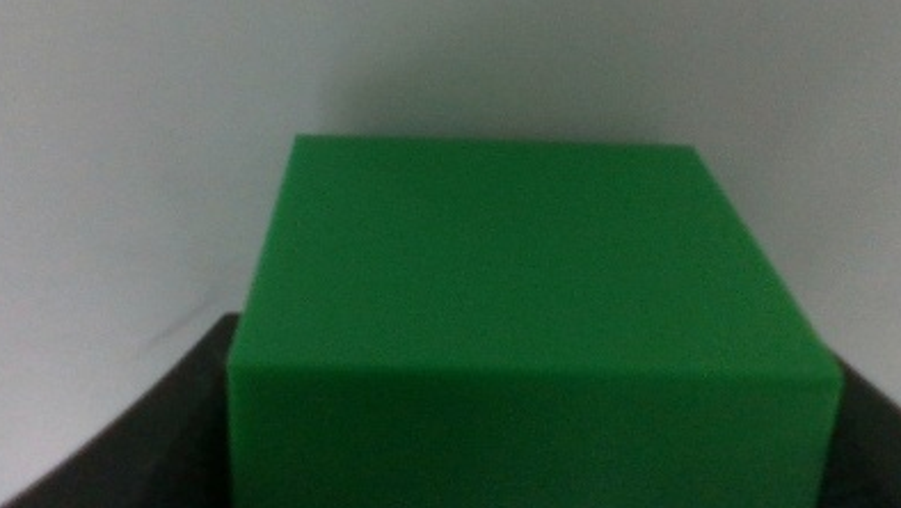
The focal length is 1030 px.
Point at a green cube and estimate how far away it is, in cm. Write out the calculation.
Pixel: (531, 307)
Edges: (236, 331), (815, 331)
Apparent size = 815 − 236 = 579 px
Physical size ≈ 5.1 cm
Depth = focal length × physical size / apparent size = 1030 × 5.1 / 579 = 9.1 cm
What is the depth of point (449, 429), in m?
0.08
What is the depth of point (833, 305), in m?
0.14
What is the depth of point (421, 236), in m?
0.10
